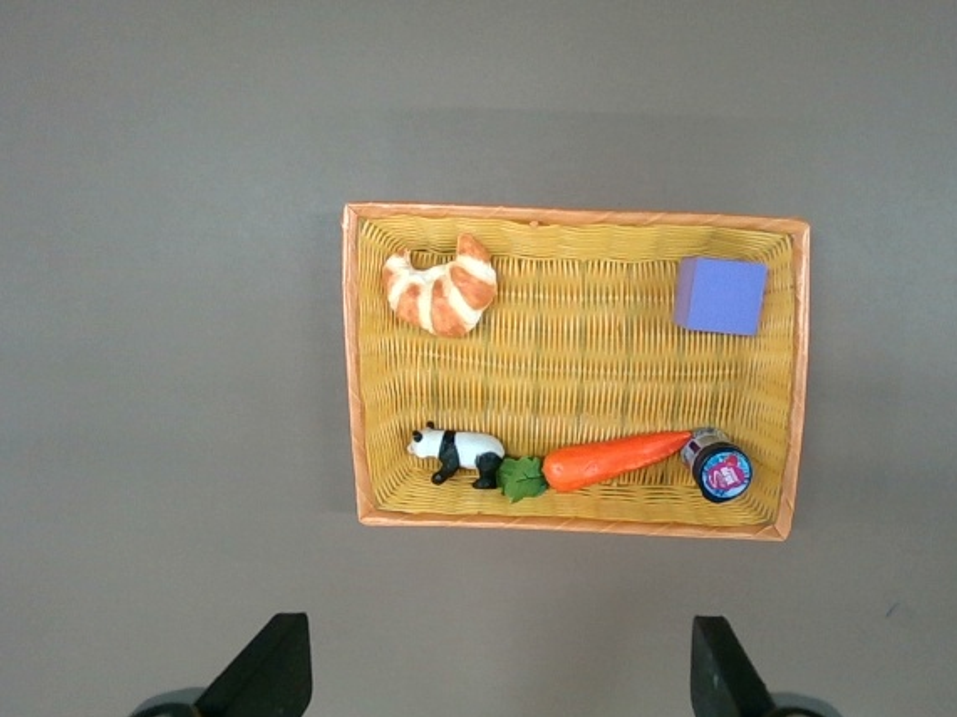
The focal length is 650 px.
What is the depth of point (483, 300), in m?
0.577
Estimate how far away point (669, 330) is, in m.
0.616
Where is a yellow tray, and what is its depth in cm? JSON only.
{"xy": [575, 359], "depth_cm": 62.2}
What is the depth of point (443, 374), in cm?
62.6
